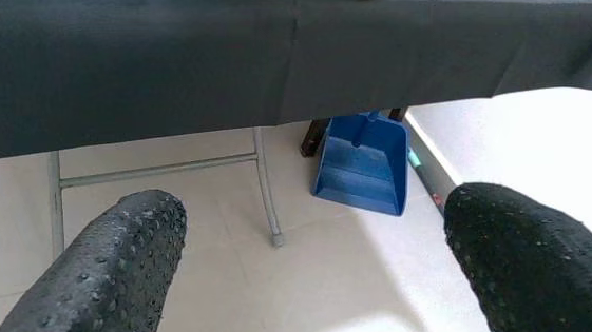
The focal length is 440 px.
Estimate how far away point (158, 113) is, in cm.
30.1
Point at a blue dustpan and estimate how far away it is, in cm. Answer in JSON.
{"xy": [362, 174], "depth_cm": 104.8}
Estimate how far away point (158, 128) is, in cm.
31.0
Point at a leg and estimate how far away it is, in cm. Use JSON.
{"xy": [278, 239], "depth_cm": 96.5}
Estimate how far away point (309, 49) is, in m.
0.322
